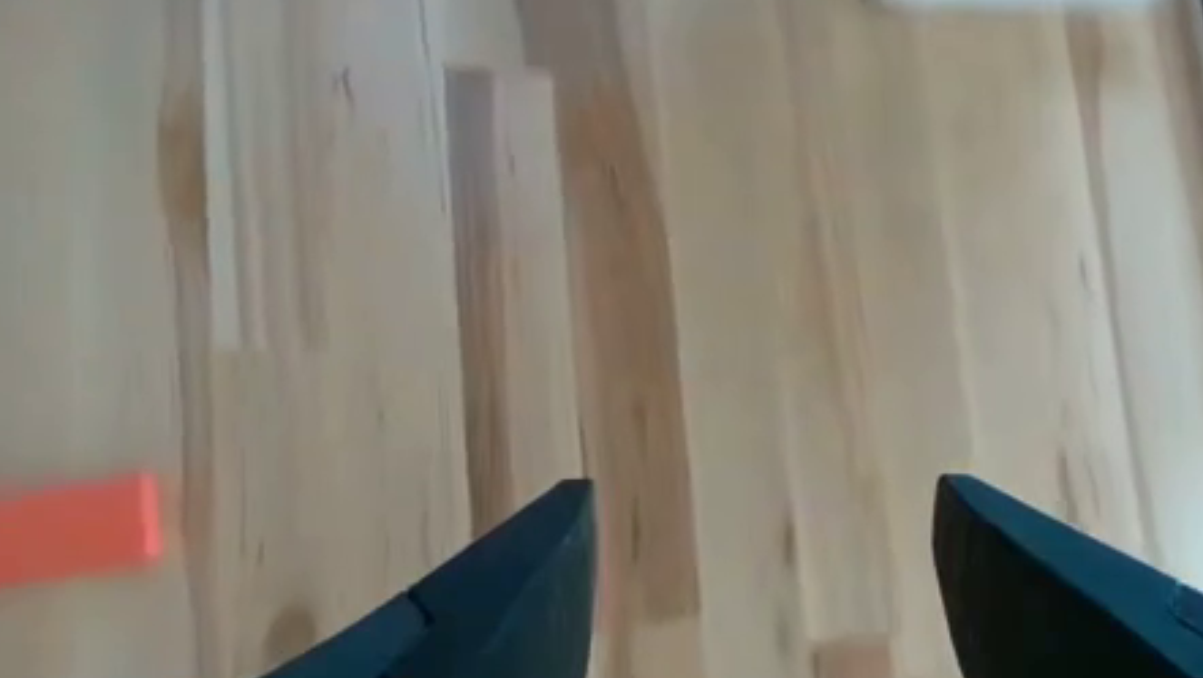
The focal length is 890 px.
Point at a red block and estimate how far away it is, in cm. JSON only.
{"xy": [47, 532], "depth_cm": 28.3}
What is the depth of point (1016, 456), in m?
0.411
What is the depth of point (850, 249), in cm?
40.2
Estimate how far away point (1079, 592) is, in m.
0.074
